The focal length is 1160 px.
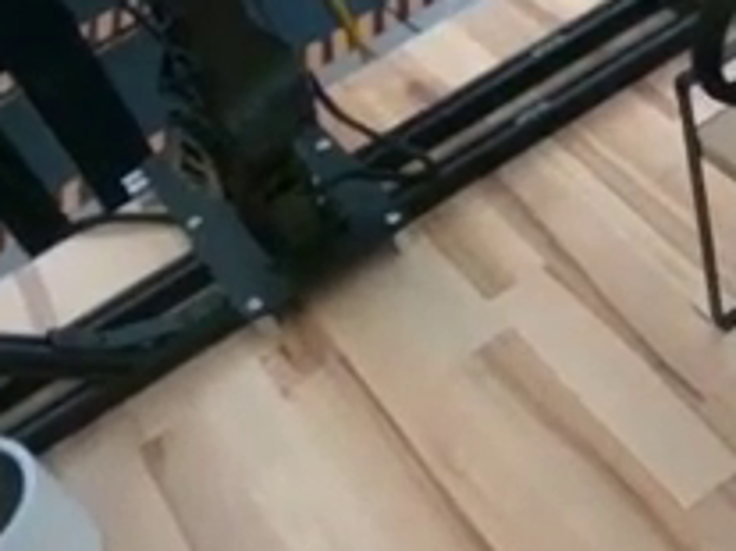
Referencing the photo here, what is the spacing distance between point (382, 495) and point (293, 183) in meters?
0.22

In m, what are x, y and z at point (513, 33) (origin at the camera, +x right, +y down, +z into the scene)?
(0.117, -0.188, 0.928)

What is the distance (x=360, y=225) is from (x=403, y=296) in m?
0.06

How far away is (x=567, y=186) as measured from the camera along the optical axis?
0.79 meters

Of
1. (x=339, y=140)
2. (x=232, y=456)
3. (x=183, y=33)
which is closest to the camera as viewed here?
(x=183, y=33)

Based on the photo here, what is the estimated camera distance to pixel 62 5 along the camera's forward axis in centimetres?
112.2

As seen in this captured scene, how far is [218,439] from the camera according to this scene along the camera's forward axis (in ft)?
2.41

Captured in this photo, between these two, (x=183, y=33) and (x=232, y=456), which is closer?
(x=183, y=33)

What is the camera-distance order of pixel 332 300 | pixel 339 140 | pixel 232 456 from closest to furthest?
pixel 232 456, pixel 332 300, pixel 339 140

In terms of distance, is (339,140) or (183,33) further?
(339,140)

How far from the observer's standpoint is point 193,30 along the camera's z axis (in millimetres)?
655

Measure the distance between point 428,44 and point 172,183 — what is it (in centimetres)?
23.1

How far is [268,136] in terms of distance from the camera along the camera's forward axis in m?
0.72

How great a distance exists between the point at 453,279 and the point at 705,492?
240 millimetres

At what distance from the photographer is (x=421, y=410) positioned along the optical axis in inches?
27.35

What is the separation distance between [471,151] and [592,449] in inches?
10.56

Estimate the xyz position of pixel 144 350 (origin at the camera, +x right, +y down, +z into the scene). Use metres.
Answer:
(-0.139, 0.050, 0.774)

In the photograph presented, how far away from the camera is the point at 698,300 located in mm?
681

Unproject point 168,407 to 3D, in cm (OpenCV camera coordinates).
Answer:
(-12.4, 8.6, 76.8)

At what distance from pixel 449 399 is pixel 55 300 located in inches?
12.97

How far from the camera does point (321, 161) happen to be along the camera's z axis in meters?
0.84

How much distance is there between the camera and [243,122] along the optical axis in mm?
703
